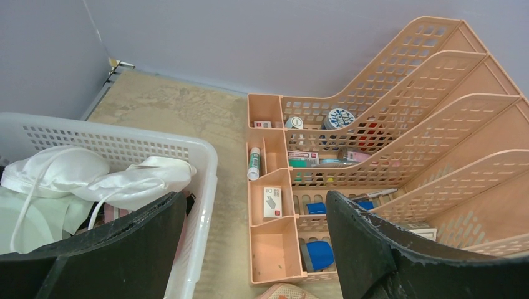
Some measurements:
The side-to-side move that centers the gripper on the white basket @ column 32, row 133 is 36 cm left.
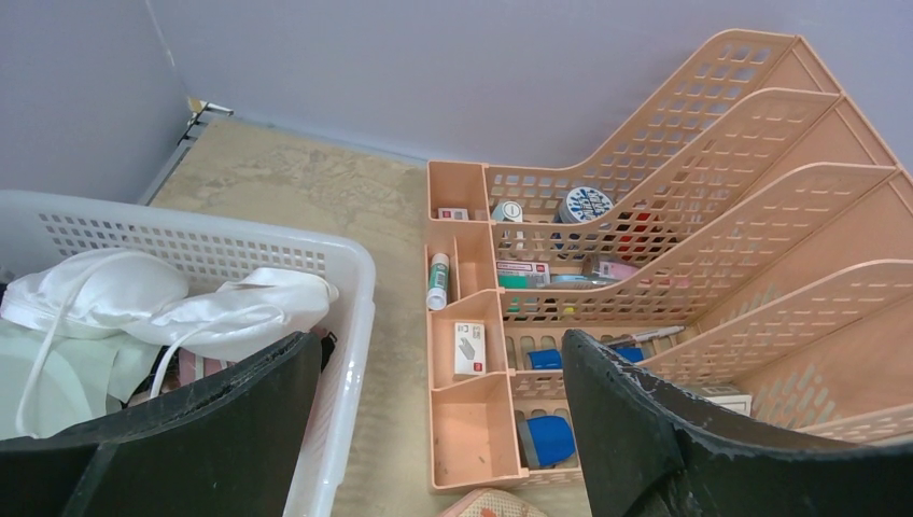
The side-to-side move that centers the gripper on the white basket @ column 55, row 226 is 35 cm left.
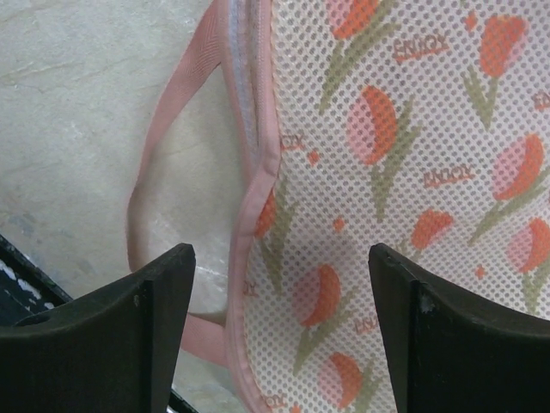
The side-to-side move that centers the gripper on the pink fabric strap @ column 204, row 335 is 4 cm left.
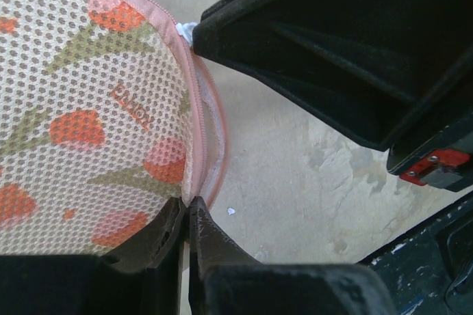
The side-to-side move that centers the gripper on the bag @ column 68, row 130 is 5 cm left.
